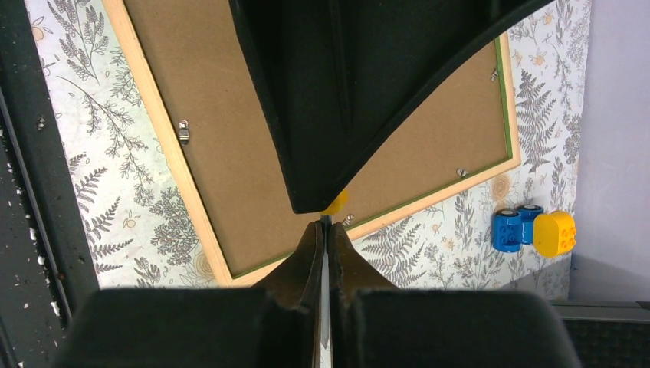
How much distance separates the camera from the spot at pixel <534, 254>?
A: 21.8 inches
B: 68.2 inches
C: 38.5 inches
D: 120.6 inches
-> A
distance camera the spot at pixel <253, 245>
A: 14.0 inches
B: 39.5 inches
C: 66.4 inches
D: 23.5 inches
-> A
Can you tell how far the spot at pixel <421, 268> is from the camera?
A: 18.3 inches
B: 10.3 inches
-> A
